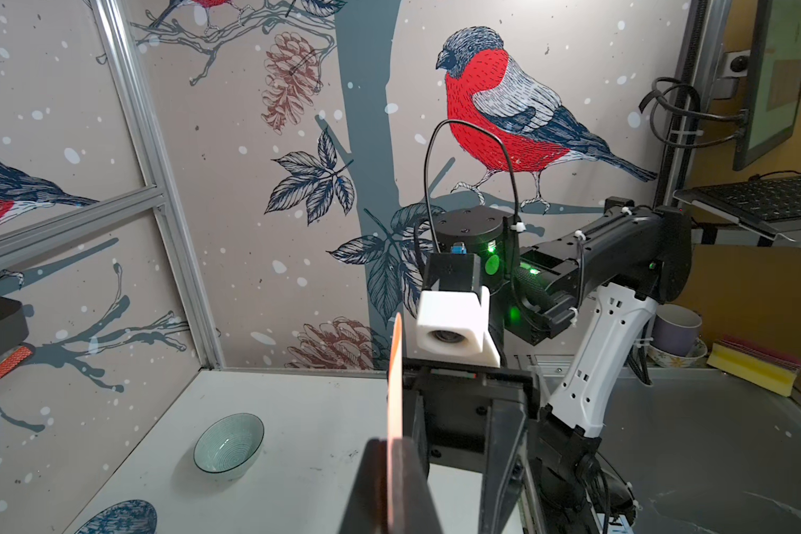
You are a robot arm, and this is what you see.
the patterned bowl @ <228, 447> width, estimated:
102 millimeters.
